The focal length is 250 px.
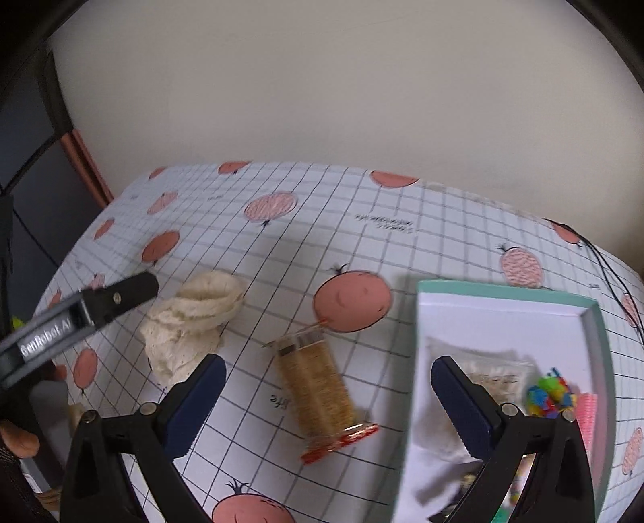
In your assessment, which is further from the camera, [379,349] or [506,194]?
[506,194]

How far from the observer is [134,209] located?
40.1 cm

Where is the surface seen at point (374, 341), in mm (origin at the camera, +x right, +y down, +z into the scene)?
(40, 47, 198)

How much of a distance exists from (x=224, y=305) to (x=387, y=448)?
0.172m

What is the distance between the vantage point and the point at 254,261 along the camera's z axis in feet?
0.866

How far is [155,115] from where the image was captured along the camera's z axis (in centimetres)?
43.6

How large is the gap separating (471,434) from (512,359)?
15.3 centimetres

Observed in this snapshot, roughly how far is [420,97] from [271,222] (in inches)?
11.03

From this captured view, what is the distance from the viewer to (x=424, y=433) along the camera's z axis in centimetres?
14.7

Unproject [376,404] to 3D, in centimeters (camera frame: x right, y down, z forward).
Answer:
(3.8, 9.0, 16.9)

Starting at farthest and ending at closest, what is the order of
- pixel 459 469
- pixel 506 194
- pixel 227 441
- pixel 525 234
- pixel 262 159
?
pixel 262 159, pixel 506 194, pixel 525 234, pixel 227 441, pixel 459 469

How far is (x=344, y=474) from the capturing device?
14.0cm

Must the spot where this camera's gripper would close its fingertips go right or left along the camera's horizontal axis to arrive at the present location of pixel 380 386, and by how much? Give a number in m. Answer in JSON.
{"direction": "right", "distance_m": 0.040}

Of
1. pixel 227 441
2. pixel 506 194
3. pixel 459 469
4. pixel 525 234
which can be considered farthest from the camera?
pixel 506 194

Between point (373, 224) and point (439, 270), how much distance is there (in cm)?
9.3

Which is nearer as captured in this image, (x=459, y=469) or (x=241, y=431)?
(x=459, y=469)

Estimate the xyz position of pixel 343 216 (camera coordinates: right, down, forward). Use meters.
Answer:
(0.020, -0.082, 0.290)

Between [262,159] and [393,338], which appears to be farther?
[262,159]

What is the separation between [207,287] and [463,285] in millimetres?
227

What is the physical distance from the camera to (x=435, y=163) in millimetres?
331

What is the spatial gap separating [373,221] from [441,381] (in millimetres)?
220

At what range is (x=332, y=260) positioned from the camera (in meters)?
0.252

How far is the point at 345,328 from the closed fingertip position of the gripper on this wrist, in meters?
0.080

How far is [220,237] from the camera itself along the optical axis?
0.295 m

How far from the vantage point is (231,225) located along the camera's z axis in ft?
1.004

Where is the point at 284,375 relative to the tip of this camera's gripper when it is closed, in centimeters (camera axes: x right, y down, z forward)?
(-3.1, 3.0, 4.0)

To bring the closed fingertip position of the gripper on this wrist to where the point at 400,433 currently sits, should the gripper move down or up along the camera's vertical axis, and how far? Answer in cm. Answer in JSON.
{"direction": "down", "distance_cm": 7.3}
